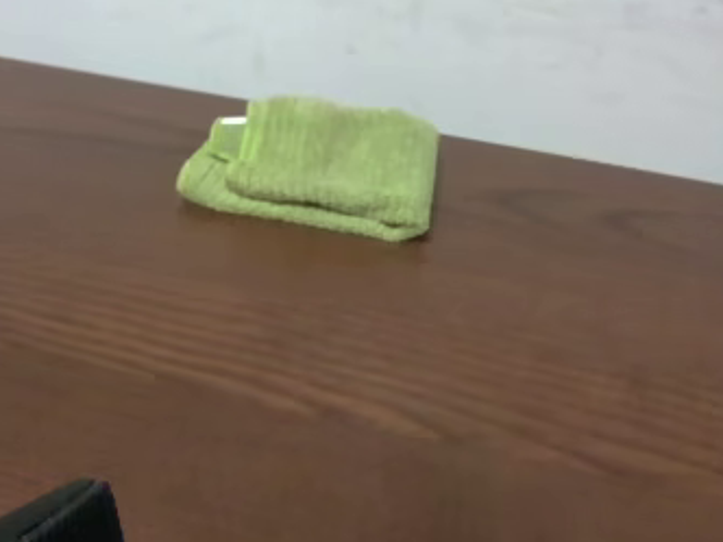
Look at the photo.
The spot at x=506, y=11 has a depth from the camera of 22.4 inches.
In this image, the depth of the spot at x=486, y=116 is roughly 24.3 inches.
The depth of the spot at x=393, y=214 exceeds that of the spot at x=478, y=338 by 2.8 inches.
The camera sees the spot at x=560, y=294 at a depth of 16.8 inches.
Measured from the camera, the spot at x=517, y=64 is 23.1 inches away.
